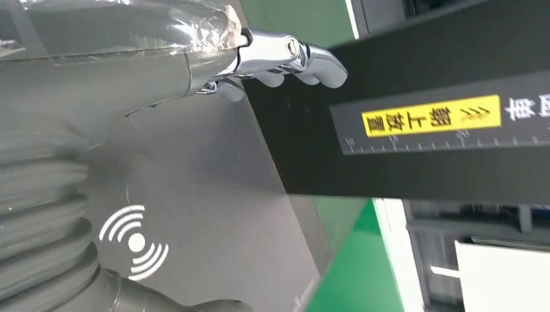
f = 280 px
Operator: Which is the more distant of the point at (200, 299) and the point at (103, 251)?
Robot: point at (200, 299)
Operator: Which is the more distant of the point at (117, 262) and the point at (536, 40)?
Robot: point at (117, 262)
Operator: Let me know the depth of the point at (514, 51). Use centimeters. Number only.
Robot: 15.8
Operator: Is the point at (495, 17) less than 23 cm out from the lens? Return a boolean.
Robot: True
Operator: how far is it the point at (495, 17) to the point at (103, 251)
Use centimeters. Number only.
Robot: 27.4
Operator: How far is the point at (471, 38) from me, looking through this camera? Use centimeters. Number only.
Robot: 16.6
